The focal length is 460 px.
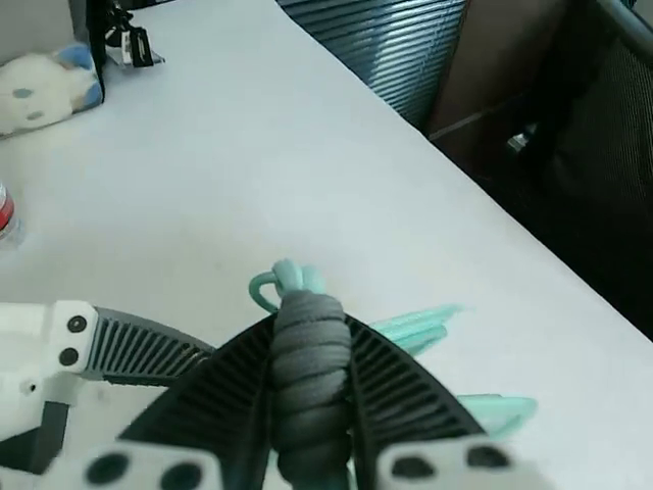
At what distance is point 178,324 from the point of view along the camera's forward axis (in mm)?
385

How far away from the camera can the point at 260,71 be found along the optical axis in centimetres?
58.1

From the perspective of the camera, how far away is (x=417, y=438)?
85mm

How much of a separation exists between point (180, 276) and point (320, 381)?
0.33m

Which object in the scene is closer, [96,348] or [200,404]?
[200,404]

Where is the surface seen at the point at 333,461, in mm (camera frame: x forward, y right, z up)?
(103, -1, -48)

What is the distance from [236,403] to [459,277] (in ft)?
1.34

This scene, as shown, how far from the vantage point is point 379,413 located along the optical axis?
93 millimetres

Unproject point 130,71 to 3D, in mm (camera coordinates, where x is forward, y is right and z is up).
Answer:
(531, -236, 199)

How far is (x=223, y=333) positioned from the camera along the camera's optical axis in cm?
38.9

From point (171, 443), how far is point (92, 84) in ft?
1.57

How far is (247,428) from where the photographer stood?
0.09 meters

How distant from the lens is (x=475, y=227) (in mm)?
516

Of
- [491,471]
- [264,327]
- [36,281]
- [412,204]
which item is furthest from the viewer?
[412,204]

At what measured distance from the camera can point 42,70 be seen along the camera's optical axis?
41.2cm

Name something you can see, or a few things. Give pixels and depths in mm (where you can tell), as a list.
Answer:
- soft toy (36, 91): 418 mm
- grey knotted cord (307, 352)

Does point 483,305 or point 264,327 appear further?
point 483,305

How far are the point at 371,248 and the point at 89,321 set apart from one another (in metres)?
0.34
